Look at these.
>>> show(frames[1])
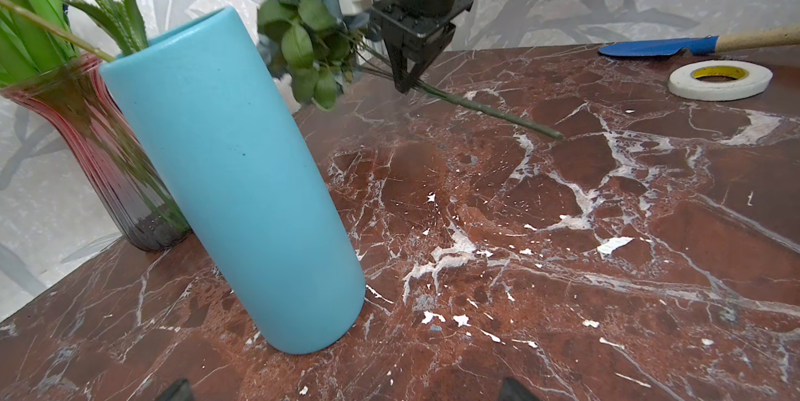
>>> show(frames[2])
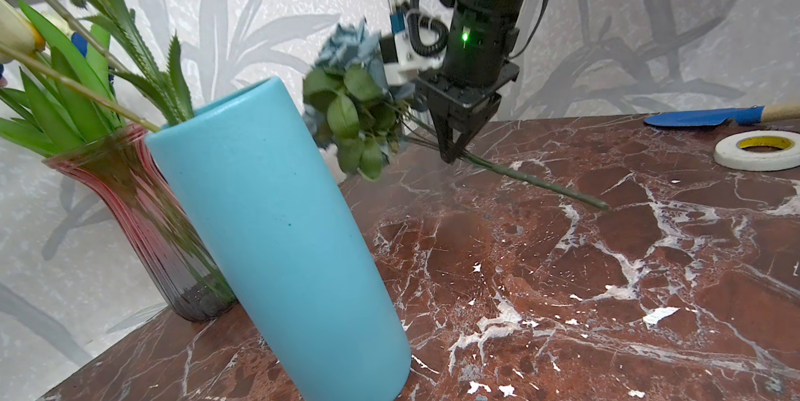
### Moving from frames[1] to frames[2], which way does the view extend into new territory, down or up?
Up.

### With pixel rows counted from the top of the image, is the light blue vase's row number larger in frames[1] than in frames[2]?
No.

